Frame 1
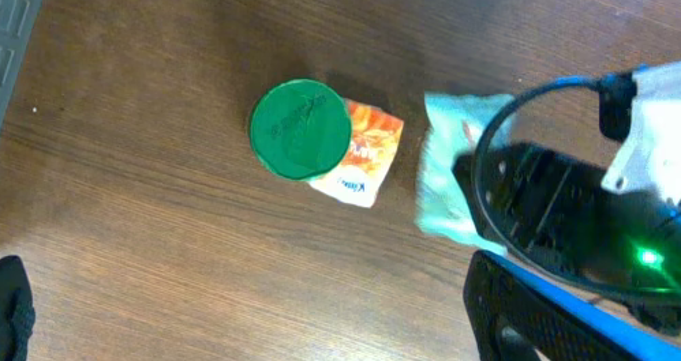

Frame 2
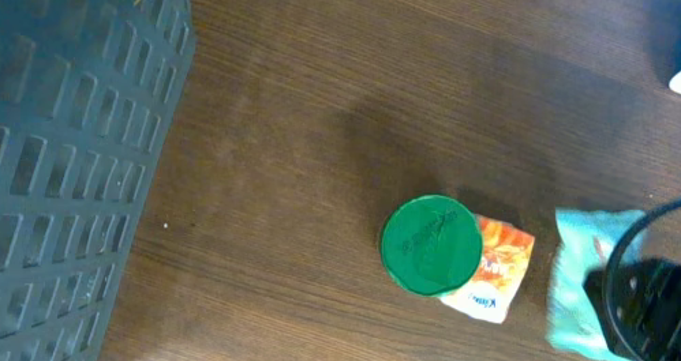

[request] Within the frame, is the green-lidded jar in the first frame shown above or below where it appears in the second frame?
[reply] above
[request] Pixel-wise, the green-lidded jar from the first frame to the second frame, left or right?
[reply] right
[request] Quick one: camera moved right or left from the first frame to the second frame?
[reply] left
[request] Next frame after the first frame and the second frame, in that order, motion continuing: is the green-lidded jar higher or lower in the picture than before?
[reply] lower
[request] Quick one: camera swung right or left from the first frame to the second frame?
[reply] left
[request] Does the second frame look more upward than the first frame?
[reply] yes
